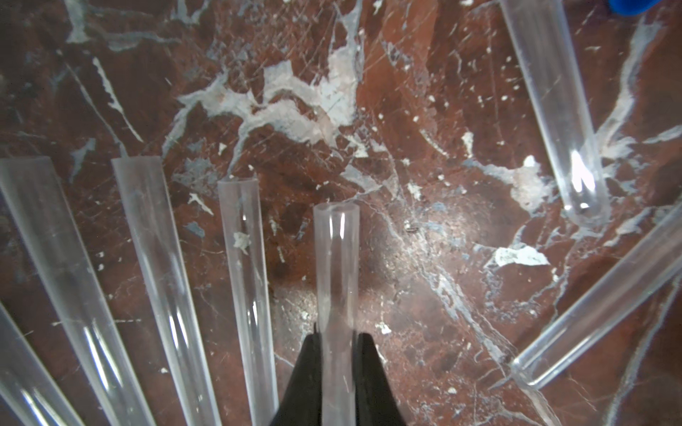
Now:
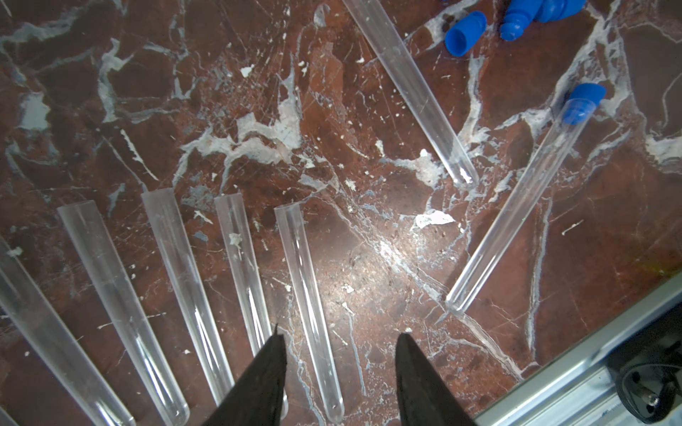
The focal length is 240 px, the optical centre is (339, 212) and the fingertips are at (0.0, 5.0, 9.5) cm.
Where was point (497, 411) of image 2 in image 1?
out of view
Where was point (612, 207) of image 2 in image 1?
out of view
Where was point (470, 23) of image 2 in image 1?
out of view
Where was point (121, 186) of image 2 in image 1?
[90, 142]
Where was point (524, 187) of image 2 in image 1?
[665, 235]
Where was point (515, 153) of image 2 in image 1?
[662, 183]
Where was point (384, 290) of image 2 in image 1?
[432, 338]
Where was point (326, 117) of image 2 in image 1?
[398, 85]
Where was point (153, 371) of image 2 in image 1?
[117, 388]
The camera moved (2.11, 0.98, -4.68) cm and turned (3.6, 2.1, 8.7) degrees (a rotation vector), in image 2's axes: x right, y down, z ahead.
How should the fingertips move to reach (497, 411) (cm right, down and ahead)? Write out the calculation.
Match in image 1: out of view, so can't triangulate
Depth ≈ 19.5 cm
Right of the camera ≈ 12.8 cm
Down from the camera ≈ 15.2 cm
From the fingertips = (right, down, depth) − fingertips = (12.8, 15.2, 19.5) − (0.0, 5.0, 9.5) = (12.8, 10.2, 10.0) cm
Between the fingers? no
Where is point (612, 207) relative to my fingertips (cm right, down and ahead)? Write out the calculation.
Match in image 1: out of view, so can't triangulate
Depth ≈ 17.5 cm
Right of the camera = (x − centre x) × depth / focal length = (612 − 339) × 17.5 / 240 = 19.9 cm
Down from the camera = (y − centre y) × depth / focal length = (207 − 212) × 17.5 / 240 = -0.4 cm
From the fingertips = (right, down, depth) − fingertips = (19.9, -0.4, 17.5) − (0.0, 5.0, 9.5) = (19.9, -5.4, 8.0) cm
Between the fingers? no
